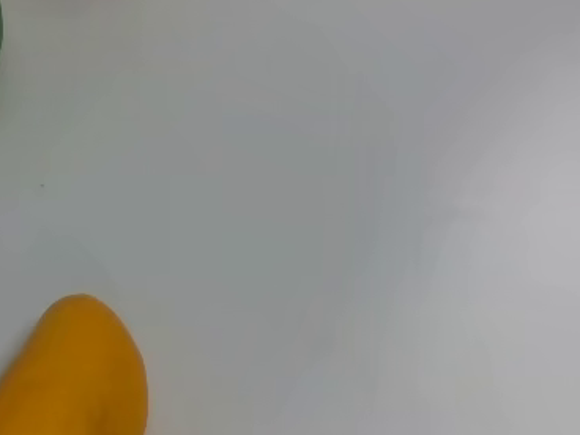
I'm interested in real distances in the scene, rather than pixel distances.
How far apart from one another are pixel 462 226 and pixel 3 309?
0.213 m

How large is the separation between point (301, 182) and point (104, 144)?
10.0cm

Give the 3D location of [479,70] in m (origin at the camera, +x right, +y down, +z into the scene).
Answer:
(0.101, -0.079, 0.529)

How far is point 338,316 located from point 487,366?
6.6 cm

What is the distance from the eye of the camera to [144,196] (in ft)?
1.494

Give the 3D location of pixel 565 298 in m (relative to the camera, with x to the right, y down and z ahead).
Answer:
(0.121, 0.036, 0.435)

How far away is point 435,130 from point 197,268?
15.0 centimetres

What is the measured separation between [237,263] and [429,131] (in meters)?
0.131

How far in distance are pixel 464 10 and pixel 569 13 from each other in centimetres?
6.0

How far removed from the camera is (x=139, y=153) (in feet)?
1.550

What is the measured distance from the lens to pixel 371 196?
0.466 metres

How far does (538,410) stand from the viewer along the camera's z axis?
397mm

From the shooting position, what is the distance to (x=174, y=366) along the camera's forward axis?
397mm

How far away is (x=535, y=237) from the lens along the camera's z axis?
17.97 inches

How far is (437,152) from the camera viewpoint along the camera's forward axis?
488mm

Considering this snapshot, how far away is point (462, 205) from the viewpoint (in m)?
0.466

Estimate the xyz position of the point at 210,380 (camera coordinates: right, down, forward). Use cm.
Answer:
(-3.3, 6.8, 39.6)

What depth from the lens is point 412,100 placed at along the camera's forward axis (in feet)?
1.675
